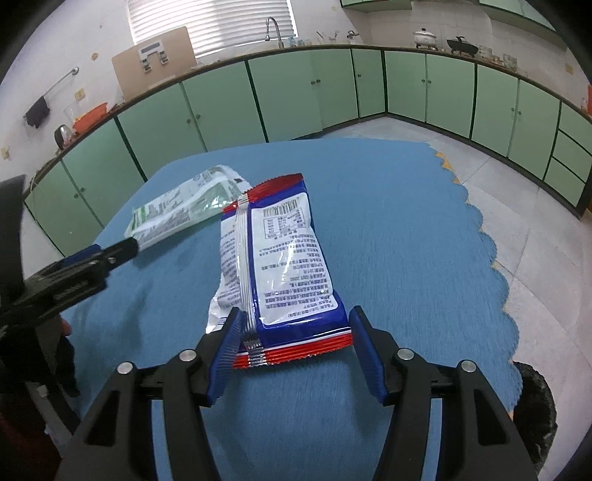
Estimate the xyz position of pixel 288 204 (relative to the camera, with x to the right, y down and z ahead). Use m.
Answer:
(-0.005, -0.033, 0.156)

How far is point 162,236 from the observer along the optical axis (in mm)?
212

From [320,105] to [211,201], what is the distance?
5.661 ft

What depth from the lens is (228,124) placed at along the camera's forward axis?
128.1cm

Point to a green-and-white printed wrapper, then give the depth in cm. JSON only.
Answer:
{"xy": [183, 208], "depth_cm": 23.3}

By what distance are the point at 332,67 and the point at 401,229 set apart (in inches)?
73.51

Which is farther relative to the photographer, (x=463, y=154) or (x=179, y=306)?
(x=463, y=154)

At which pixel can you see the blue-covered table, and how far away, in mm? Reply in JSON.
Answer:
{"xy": [407, 229], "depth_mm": 172}

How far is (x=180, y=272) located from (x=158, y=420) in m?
0.134

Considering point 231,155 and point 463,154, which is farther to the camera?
point 463,154

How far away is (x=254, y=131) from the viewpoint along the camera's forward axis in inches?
55.46

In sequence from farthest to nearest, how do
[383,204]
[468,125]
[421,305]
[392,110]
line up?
[392,110]
[468,125]
[383,204]
[421,305]

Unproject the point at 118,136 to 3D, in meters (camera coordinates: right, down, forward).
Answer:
(-1.050, -0.685, 0.898)

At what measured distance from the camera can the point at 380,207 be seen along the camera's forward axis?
7.74 inches

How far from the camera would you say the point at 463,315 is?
11.4 centimetres

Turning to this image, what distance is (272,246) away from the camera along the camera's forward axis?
0.446ft

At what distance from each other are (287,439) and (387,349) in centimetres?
7.7

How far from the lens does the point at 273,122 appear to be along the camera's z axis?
142.9cm

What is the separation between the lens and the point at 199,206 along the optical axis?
23.2 centimetres
